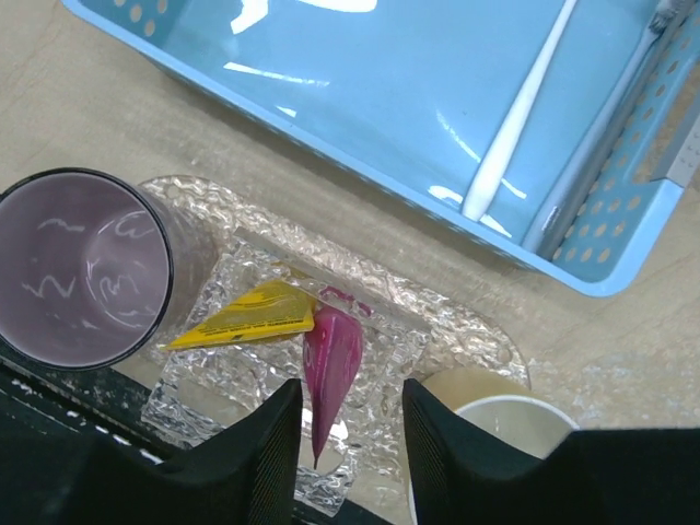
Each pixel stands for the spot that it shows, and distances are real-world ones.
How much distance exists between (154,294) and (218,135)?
0.346 ft

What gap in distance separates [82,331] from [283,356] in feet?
0.364

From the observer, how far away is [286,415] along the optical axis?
0.108 m

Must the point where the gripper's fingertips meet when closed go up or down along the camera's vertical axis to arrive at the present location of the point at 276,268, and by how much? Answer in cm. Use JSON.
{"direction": "up", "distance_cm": 3.5}

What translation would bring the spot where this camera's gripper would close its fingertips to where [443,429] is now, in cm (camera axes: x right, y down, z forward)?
(1.8, -0.5, -5.2)

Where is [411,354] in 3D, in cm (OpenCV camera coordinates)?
(2.8, 4.2, 21.3)

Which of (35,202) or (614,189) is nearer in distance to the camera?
(35,202)

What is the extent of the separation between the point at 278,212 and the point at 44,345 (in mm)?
142

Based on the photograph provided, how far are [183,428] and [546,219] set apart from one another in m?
0.232

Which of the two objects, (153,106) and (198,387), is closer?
(198,387)

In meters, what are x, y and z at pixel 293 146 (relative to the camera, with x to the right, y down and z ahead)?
(-0.035, -0.072, 0.296)

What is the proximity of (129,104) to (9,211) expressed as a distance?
11.4cm

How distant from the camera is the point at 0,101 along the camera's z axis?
0.298 metres

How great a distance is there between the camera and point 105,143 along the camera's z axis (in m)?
0.297

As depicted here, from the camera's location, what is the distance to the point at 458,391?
0.217 m

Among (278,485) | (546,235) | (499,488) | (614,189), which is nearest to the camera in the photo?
(499,488)

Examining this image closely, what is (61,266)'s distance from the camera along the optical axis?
25.6 centimetres

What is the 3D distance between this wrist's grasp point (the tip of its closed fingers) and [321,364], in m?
0.012

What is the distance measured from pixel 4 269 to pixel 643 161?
1.031 ft

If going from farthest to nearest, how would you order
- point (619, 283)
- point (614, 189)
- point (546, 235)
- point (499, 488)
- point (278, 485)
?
point (546, 235) → point (614, 189) → point (619, 283) → point (278, 485) → point (499, 488)

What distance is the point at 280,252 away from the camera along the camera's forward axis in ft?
0.725

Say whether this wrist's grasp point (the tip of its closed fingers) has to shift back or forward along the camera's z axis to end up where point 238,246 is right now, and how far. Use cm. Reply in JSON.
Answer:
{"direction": "forward", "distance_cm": 6.7}

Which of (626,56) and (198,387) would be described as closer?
(198,387)

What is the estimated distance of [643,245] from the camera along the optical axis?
8.35 inches

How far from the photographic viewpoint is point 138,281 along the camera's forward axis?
0.288 metres

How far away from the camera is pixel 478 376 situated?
239 mm

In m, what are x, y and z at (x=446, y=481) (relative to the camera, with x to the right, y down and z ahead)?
(0.016, 0.036, 0.077)
